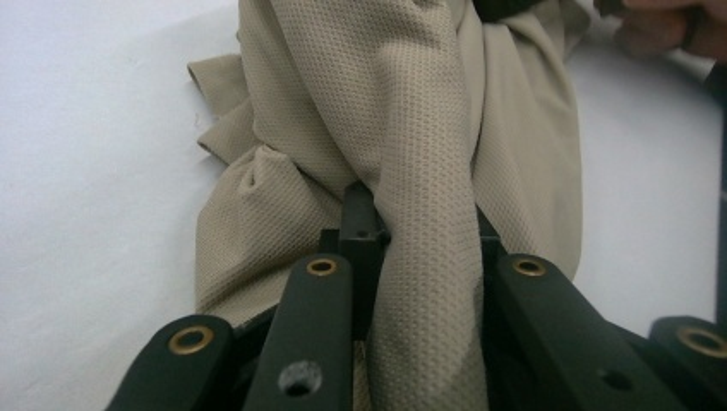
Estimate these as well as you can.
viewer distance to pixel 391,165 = 8.2 cm
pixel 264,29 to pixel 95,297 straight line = 8.8 cm
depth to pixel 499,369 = 6.8 cm
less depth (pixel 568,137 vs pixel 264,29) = pixel 264,29
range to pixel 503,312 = 7.1 cm
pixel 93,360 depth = 9.5 cm
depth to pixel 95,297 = 10.3 cm
